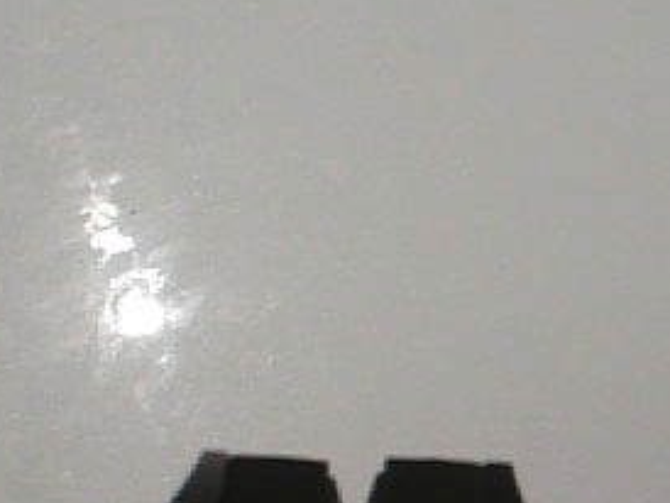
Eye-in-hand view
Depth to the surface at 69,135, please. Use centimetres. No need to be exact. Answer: 42
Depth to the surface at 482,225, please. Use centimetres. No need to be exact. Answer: 42
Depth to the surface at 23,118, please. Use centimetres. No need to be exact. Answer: 43
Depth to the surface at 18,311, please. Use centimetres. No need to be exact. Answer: 38
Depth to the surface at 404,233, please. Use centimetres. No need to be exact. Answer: 41
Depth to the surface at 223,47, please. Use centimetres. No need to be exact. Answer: 45
